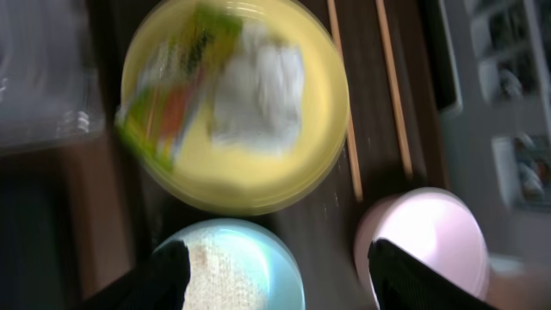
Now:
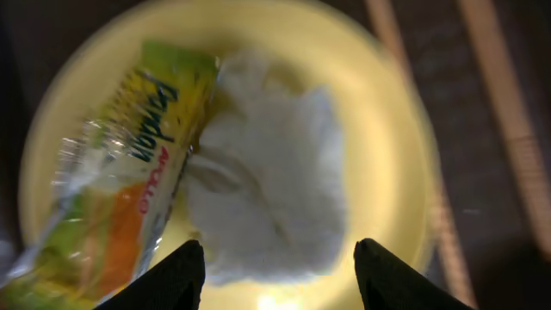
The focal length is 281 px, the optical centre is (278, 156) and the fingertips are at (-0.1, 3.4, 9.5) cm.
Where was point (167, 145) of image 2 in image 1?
[204, 66]
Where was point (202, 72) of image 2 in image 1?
[230, 30]
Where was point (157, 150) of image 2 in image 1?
[197, 68]
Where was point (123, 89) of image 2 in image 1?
[184, 31]
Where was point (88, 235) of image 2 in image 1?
[153, 111]
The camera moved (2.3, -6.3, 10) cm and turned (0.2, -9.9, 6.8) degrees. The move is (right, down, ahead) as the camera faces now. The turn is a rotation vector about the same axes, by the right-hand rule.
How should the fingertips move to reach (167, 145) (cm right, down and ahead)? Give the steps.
Match in image 1: (204, 66)
Lens distortion: small
With the camera's turn undone = (204, 66) rotated by (-0.2, 9.9, -6.8) degrees = (244, 76)
Parallax in x = 244 - 167 = 77 px
Pixels from centre = 244 - 278 = -34 px
Depth = (focal length * move right - pixels from centre * move ahead) / parallax = (281 * 2.3 - (-34) * 10) / 77 = (646.3 - (-340)) / 77 = 986.3 / 77 = 12.8 cm
Right of the camera = (x - centre x) * depth / focal length = (167 - 278) * 12.8 / 281 = -5.1 cm
Down from the camera = (y - centre y) * depth / focal length = (145 - 156) * 12.8 / 281 = -0.5 cm
Offset = (right, down, depth) - fingertips = (-5.1, -0.5, 12.8) - (-0.1, 3.4, 9.5) = (-5.0, -3.9, 3.3) cm
Between the fingers? no
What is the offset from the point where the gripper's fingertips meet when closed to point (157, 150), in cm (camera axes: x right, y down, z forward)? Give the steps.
Match in image 1: (197, 68)
Lens distortion: small
With the camera's turn undone = (197, 68) rotated by (-0.2, 9.9, -6.8) degrees = (238, 79)
Parallax in x = 238 - 157 = 81 px
Pixels from centre = 238 - 278 = -40 px
Depth = (focal length * move right - pixels from centre * move ahead) / parallax = (281 * 2.3 - (-40) * 10) / 81 = (646.3 - (-400)) / 81 = 1046.3 / 81 = 12.9 cm
Right of the camera = (x - centre x) * depth / focal length = (157 - 278) * 12.9 / 281 = -5.6 cm
Down from the camera = (y - centre y) * depth / focal length = (150 - 156) * 12.9 / 281 = -0.3 cm
Offset = (right, down, depth) - fingertips = (-5.6, -0.3, 12.9) - (-0.1, 3.4, 9.5) = (-5.5, -3.7, 3.4) cm
Between the fingers? no
